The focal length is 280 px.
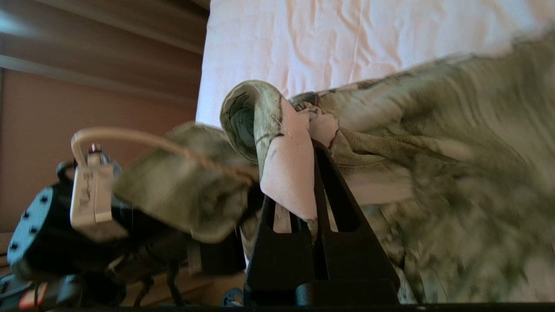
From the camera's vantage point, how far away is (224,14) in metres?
0.802

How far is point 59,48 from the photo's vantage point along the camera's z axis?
1.130 metres

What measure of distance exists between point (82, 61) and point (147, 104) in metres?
0.316

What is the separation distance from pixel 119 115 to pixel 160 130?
0.208 meters

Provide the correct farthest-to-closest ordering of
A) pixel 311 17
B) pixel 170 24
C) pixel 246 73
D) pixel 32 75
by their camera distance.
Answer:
1. pixel 170 24
2. pixel 32 75
3. pixel 246 73
4. pixel 311 17

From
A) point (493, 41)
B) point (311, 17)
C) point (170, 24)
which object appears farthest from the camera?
point (170, 24)

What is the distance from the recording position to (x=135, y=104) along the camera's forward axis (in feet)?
4.478

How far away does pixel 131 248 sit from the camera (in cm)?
25.6

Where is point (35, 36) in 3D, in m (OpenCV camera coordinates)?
(-0.952, -0.470, 1.078)

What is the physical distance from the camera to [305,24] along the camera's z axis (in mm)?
594

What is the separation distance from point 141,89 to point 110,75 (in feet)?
0.467

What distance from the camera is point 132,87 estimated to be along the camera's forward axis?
4.378 feet

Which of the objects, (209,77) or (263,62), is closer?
(263,62)

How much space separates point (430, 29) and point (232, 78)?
19.90 inches

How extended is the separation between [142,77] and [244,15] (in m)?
0.839

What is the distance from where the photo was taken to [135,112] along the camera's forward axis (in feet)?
4.506

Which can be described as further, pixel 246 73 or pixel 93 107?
pixel 93 107

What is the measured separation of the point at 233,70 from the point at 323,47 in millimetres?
299

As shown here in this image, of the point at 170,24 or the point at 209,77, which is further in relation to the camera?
the point at 170,24

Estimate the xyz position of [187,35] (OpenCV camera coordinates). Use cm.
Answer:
(-47.0, -62.2, 142.4)

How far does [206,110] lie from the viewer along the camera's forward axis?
874mm

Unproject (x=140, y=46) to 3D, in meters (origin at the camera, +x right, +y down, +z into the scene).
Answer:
(-0.654, -0.524, 1.309)

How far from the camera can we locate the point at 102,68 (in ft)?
4.061
